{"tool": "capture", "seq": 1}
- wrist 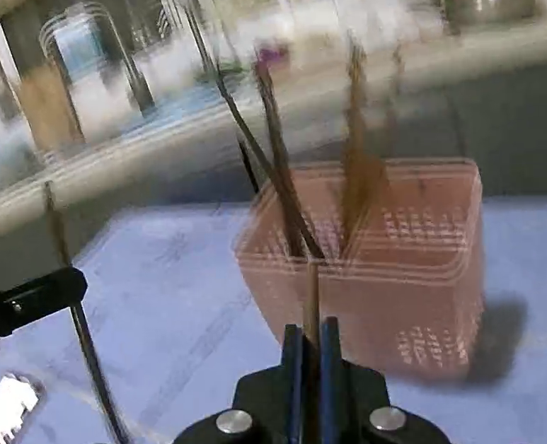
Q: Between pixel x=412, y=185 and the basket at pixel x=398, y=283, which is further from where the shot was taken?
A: I'd go with pixel x=412, y=185.
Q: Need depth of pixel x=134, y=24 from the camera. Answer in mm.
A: Roughly 1234 millimeters.
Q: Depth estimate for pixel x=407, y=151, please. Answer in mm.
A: Maybe 740 millimeters.
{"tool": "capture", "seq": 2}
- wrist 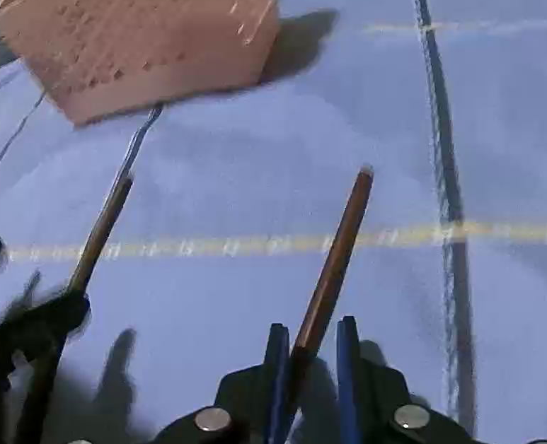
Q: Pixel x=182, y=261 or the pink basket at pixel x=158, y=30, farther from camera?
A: The more distant is the pink basket at pixel x=158, y=30.
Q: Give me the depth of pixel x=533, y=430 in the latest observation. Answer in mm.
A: The depth is 95 millimeters.
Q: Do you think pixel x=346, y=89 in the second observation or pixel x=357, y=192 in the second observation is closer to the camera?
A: Pixel x=357, y=192 in the second observation is the nearer one.
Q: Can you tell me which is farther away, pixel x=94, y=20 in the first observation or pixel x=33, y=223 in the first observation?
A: It's pixel x=94, y=20 in the first observation.
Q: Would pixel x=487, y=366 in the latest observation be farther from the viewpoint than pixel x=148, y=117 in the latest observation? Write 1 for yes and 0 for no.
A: 0
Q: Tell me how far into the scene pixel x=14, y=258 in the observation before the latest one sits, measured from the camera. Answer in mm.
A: About 913 millimeters.
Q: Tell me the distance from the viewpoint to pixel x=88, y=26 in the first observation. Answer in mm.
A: 1167 millimeters or so.
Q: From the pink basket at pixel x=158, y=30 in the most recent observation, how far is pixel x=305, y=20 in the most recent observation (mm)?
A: Estimated: 110 millimeters.
